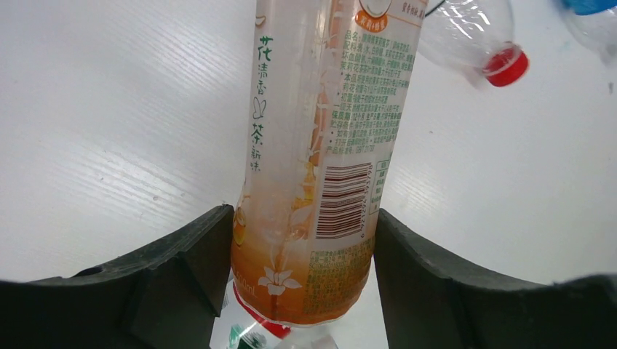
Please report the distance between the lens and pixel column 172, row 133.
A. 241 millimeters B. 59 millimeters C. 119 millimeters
A
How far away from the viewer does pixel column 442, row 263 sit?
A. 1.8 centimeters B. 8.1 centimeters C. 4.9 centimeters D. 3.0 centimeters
B
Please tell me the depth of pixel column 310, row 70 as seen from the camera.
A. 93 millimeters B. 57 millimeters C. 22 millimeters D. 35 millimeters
A
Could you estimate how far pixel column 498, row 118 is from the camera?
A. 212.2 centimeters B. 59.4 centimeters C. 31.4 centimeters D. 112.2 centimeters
C
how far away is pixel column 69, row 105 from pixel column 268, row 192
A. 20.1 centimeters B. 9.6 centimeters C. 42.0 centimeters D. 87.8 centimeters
A
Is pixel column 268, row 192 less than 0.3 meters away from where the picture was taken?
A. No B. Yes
B
